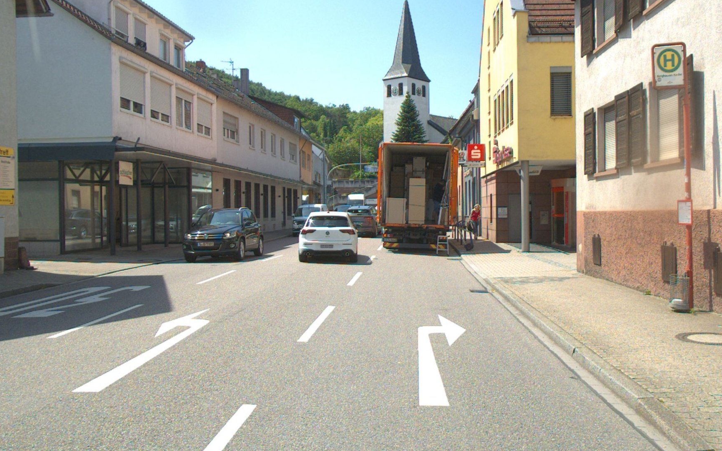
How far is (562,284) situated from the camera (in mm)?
13298

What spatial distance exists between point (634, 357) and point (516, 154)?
17769 mm

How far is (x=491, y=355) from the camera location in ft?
24.1

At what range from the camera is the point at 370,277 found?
15.9 metres

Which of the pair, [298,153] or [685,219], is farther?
[298,153]

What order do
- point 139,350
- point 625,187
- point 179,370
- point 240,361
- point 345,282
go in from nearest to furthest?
point 179,370 < point 240,361 < point 139,350 < point 625,187 < point 345,282

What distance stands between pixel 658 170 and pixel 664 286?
6.22ft

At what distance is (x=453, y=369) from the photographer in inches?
262

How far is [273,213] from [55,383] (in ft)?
126

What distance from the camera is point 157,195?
29994 mm

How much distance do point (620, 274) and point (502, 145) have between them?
1451 centimetres

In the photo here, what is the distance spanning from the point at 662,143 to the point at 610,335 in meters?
5.20

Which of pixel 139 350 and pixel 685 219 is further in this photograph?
pixel 685 219

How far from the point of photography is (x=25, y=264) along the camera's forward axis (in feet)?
58.7

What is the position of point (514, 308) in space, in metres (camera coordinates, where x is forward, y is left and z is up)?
(11.17, -2.57, -1.32)

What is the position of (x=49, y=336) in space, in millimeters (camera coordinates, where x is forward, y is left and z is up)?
(8764, 4017, -1362)

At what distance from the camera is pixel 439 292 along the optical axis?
43.0ft

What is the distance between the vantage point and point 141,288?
1431 centimetres

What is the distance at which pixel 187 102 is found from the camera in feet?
95.0

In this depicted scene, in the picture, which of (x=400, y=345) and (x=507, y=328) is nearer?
(x=400, y=345)

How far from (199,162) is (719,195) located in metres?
21.4

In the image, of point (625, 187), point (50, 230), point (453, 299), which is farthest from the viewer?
point (50, 230)

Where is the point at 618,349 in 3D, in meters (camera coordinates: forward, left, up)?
(7.10, -2.75, -1.26)
